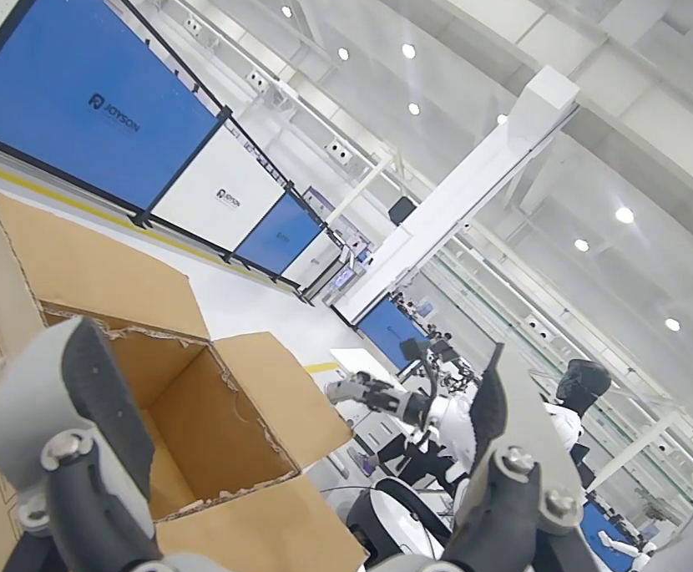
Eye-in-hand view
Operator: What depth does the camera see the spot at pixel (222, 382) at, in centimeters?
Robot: 53.6 centimeters
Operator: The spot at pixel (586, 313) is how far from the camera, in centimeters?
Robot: 961.4 centimeters
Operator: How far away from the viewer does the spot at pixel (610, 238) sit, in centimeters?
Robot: 887.8 centimeters
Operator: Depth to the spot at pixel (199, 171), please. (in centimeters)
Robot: 336.8 centimeters
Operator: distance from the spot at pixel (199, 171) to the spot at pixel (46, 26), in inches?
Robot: 61.4 inches
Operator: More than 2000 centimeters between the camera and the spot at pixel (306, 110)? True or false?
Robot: false
